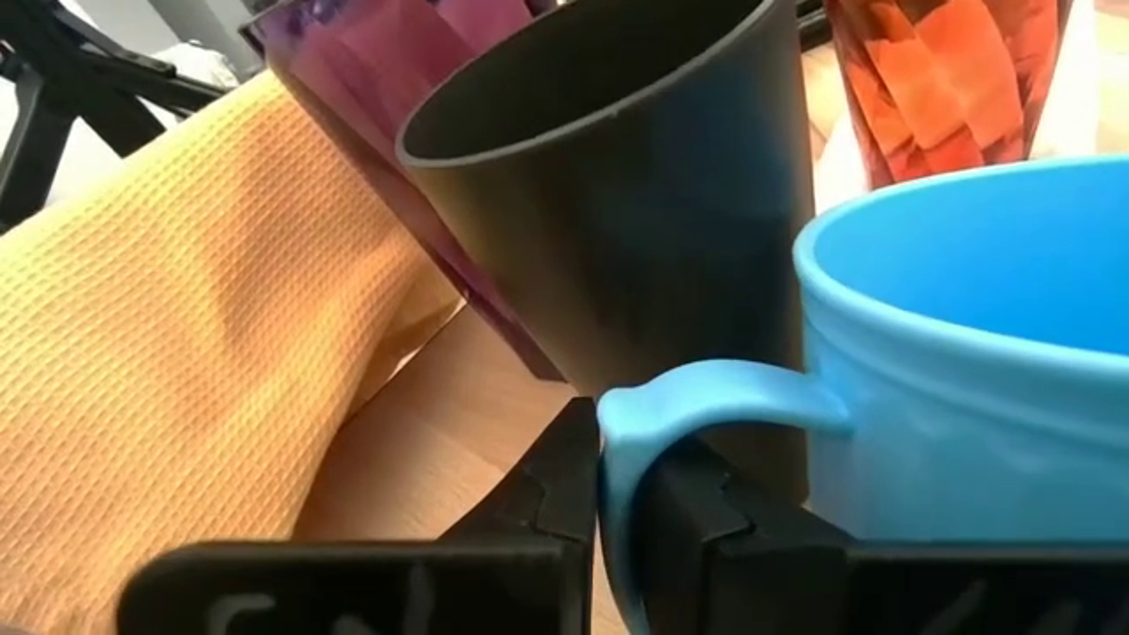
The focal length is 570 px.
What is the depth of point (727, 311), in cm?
11.3
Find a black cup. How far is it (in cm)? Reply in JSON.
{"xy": [605, 157], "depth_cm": 8.9}
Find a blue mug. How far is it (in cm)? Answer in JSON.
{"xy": [958, 397], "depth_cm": 6.5}
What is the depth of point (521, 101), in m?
0.14
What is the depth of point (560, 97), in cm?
14.6
